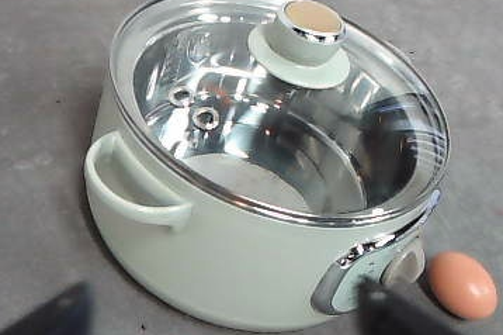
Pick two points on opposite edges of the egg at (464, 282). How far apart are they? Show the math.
Actual size ≈ 4.5 cm
Edges: (442, 305), (482, 265)
Size in pixels = √((482 − 442)² + (305 − 265)²) = 57 px
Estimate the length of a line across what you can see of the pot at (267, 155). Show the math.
Actual size ≈ 21.3 cm
Edges: (229, 325), (301, 1)
Size in pixels = √((301 − 229)² + (325 − 1)²) = 332 px
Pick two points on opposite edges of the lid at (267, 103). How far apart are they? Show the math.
Actual size ≈ 23.6 cm
Edges: (111, 64), (448, 148)
Size in pixels = √((448 − 111)² + (148 − 64)²) = 347 px
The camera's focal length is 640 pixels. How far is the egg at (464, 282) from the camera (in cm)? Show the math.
Depth = focal length × actual size ÷ size in pixels = 640 × 4.5 ÷ 57 = 50.5 cm
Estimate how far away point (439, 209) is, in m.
0.596
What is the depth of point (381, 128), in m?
0.483
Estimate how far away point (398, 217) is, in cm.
37.9
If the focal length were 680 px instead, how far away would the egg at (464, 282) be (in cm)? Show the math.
Depth = focal length × actual size ÷ size in pixels = 680 × 4.5 ÷ 57 = 53.7 cm
